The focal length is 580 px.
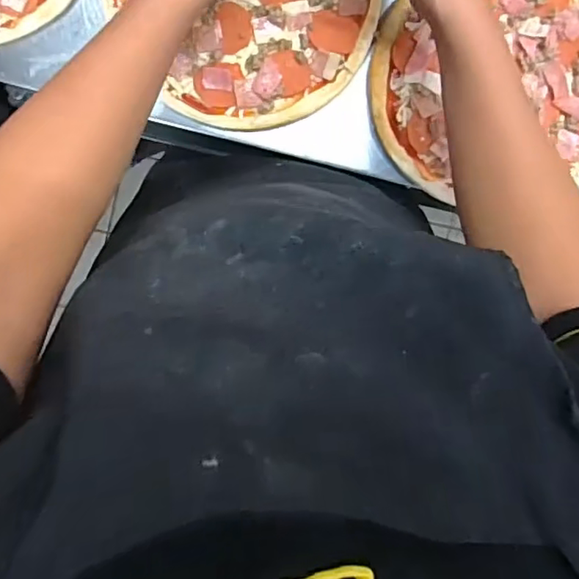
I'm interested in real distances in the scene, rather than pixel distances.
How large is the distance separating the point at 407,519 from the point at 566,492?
0.196ft

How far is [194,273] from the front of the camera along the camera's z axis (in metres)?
0.325

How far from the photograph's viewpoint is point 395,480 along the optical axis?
213 mm

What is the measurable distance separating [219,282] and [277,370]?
0.084 meters

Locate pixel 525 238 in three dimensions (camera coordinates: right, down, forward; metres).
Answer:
(0.154, -0.036, 0.372)

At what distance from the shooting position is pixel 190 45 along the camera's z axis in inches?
18.96

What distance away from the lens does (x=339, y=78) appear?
49.9 centimetres

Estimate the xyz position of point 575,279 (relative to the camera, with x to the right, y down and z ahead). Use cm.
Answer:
(17.8, -1.0, 35.9)

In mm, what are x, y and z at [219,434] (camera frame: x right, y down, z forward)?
(-24, 47, 221)

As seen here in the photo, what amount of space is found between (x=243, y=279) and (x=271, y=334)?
0.057 metres

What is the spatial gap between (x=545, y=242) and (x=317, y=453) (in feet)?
0.766

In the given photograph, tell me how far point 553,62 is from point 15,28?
0.480 m

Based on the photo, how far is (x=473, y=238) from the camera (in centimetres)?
40.2

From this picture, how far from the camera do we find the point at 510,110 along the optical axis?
35.9 centimetres

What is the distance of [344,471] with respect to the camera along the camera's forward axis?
21.1cm

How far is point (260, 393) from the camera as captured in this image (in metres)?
0.241

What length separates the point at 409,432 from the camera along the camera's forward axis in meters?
0.231

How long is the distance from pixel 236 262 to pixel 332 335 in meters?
0.085
